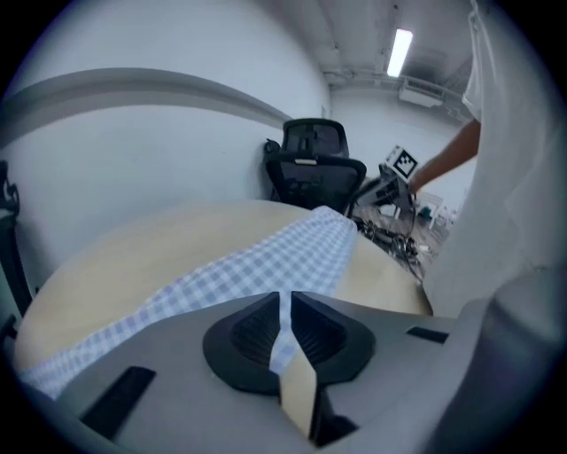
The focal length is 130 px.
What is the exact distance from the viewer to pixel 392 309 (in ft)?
0.51

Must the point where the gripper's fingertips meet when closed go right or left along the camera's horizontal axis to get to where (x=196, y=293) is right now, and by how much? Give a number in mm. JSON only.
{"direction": "left", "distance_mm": 133}

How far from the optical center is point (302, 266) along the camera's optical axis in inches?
8.98

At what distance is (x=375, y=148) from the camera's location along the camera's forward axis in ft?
8.98

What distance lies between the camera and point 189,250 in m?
0.26

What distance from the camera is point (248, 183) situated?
1.37 m

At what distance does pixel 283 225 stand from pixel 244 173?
111.9 cm

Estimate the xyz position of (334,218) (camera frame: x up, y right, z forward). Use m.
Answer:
(0.026, 0.156, 0.404)

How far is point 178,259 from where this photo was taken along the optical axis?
227mm

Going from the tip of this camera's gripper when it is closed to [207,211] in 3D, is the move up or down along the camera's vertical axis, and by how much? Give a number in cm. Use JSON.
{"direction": "up", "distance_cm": 11.1}

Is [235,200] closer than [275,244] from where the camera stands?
No

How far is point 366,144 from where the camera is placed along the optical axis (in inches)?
110.68

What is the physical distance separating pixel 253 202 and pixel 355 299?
491 mm

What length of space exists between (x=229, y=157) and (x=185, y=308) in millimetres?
1226

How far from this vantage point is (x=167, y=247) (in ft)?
0.84

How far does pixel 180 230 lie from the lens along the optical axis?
324 mm

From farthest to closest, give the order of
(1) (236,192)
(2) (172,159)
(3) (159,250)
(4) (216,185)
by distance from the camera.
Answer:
(1) (236,192) → (4) (216,185) → (2) (172,159) → (3) (159,250)

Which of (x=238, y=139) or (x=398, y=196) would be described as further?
(x=238, y=139)

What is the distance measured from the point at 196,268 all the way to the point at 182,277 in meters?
0.03

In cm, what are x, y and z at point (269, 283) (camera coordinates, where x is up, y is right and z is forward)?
(-8.5, -2.2, 19.2)

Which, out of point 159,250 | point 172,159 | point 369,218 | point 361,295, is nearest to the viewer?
point 361,295

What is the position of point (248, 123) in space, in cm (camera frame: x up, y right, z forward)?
(101.9, -35.3, 110.8)

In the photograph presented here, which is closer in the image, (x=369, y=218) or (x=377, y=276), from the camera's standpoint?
(x=377, y=276)

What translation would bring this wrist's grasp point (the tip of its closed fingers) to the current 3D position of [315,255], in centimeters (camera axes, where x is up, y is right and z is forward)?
(-0.3, 5.3, 14.5)

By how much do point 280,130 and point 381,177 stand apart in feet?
5.70

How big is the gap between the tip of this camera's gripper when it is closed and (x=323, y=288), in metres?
0.11

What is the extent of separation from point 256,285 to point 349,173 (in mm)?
586
